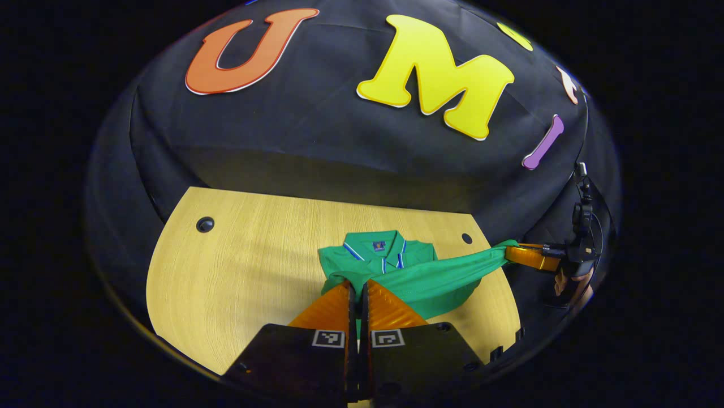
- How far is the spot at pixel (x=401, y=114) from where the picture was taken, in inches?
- The depth is 12.7 in.
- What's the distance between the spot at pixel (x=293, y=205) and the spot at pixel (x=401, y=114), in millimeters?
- 379 mm
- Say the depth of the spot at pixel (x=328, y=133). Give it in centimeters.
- The depth is 33.9 cm.
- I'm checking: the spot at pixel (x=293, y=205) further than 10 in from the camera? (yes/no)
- Yes
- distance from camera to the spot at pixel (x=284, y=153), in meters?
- Approximately 0.361 m.
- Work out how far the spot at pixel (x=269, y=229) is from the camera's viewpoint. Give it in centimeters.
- Somewhere near 41.2 cm.
